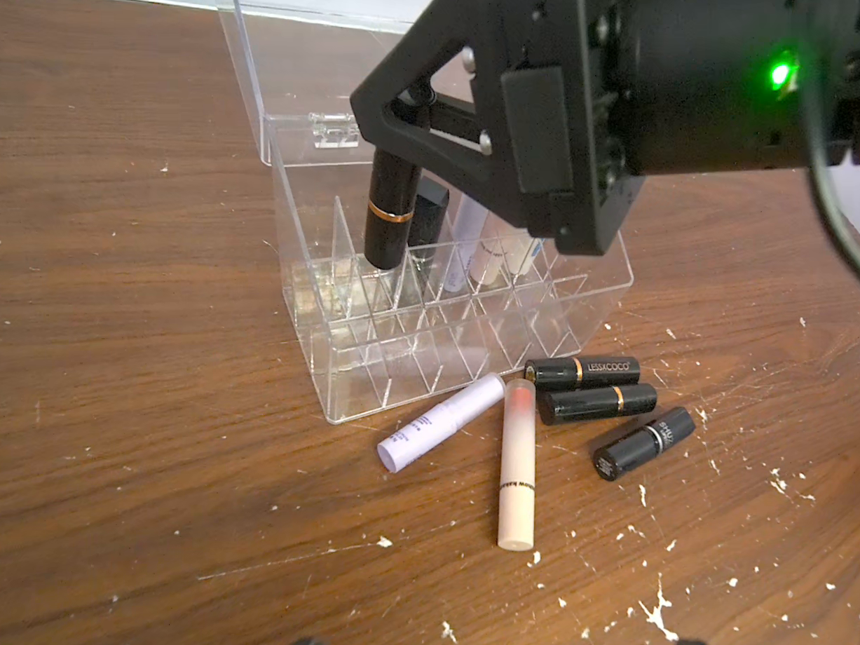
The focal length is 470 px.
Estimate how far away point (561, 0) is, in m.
0.095
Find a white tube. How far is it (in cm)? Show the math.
Location: (450, 416)
Edge pixels: (382, 461), (502, 381)
Apparent size = sqrt((502 - 382)^2 + (461 - 381)^2) = 144 px
Real size ≈ 8.2 cm
Distance = focal length * real size / apparent size = 470 * 8.2 / 144 = 26.8 cm
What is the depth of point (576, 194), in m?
0.120
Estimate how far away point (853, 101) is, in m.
0.105
